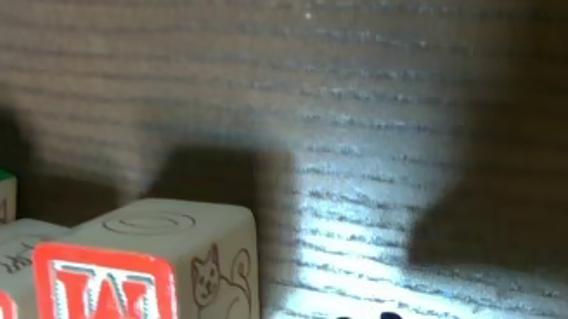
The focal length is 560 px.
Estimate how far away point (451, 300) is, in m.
0.111
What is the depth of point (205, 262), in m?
0.102
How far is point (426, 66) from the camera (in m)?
0.103
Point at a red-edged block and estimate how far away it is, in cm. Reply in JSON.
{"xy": [106, 295], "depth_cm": 9.7}
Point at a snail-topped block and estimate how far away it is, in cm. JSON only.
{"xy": [148, 278], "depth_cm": 9.4}
